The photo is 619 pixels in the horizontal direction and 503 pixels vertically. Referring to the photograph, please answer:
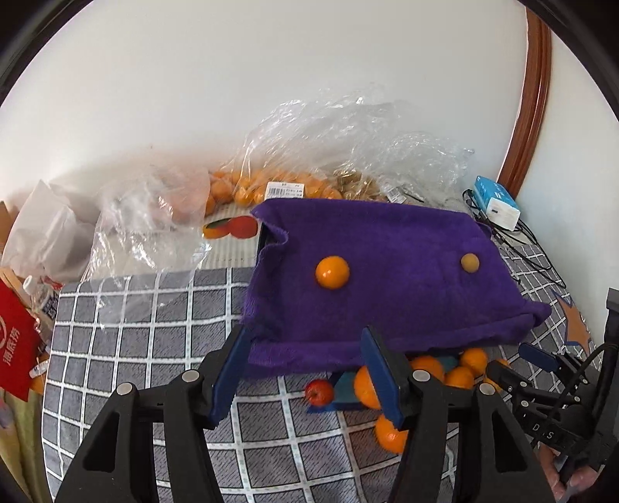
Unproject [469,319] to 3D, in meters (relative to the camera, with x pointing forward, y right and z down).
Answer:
(0.226, 0.190, 0.059)

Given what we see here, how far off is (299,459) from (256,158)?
1.238 ft

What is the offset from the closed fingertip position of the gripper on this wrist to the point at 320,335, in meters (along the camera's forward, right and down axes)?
(0.080, 0.013, 0.025)

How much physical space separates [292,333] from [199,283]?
0.114m

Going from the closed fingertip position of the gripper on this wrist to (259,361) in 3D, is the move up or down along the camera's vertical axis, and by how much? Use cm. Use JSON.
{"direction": "down", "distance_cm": 3.4}

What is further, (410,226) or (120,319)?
(410,226)

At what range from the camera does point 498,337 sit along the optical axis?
0.638 ft

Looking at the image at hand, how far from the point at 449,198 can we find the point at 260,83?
1.356 feet

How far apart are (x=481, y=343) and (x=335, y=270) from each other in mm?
184

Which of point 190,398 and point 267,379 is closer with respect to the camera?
point 190,398

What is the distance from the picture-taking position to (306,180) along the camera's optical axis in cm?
34.5

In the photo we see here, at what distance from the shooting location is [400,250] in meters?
0.297

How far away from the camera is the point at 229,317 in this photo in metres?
0.213

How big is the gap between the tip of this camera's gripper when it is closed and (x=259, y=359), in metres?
0.057

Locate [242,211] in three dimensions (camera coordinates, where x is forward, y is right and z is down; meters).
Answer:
(0.351, -0.098, -0.088)

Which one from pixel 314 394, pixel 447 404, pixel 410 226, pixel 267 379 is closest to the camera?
pixel 447 404

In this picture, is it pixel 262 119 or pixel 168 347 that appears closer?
pixel 168 347

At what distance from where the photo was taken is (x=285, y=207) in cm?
29.9

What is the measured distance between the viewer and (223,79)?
277 millimetres

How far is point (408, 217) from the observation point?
12.68 inches

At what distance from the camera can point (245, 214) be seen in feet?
1.131

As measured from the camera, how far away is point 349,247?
29.4 centimetres

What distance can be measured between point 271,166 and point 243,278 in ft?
0.634

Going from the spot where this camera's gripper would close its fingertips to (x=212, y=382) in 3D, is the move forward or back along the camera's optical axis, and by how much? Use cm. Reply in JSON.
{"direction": "back", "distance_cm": 6.0}

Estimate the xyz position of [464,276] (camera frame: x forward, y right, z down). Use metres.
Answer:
(0.270, 0.214, 0.011)

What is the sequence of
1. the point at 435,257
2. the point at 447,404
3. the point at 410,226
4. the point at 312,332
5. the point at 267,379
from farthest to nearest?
the point at 410,226, the point at 435,257, the point at 312,332, the point at 267,379, the point at 447,404

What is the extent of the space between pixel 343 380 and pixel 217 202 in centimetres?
30.9
